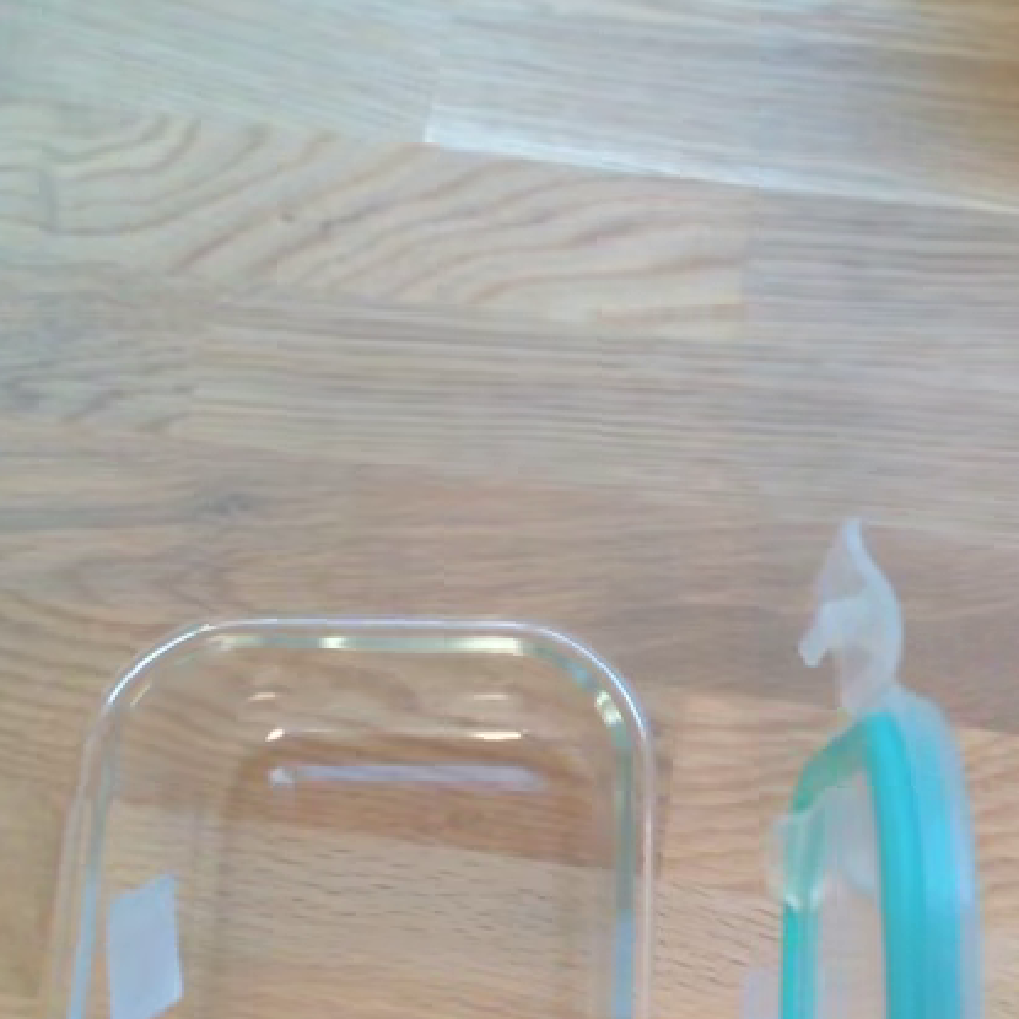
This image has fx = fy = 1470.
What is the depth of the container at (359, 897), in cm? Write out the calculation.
Actual size ≈ 14.8 cm
Edges: (57, 898), (647, 898)
Apparent size = 647 - 57 = 590 px
Distance from the camera = focal length · actual size / apparent size = 1470 · 14.8 / 590 = 36.9 cm
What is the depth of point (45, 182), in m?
0.435
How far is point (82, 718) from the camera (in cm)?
38.8
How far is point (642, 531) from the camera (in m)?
0.400
